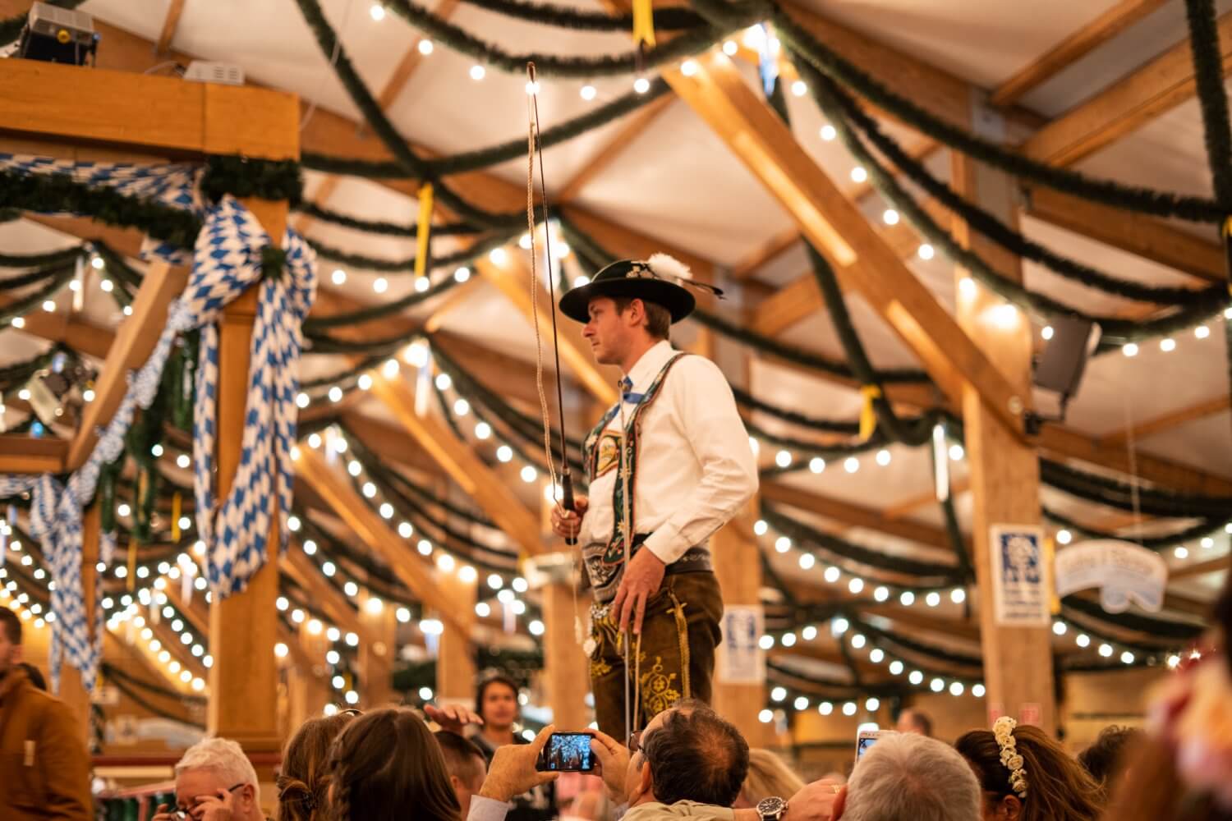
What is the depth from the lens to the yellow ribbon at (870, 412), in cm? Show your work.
Opposite edges: (871, 384), (867, 440)
Real size across the line of sight ~ 33.4 cm
Apparent size = sqrt((871 - 867)**2 + (440 - 384)**2) = 56 px
Focal length ~ 1340 px
Depth = focal length * real size / apparent size = 1340 * 33.4 / 56 = 799.2 cm
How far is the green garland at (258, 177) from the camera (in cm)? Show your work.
Opposite edges: (199, 181), (303, 184)
Real size across the line of sight ~ 35.6 cm
Apparent size = sqrt((303 - 199)**2 + (184 - 181)**2) = 104 px
Depth = focal length * real size / apparent size = 1340 * 35.6 / 104 = 458.7 cm
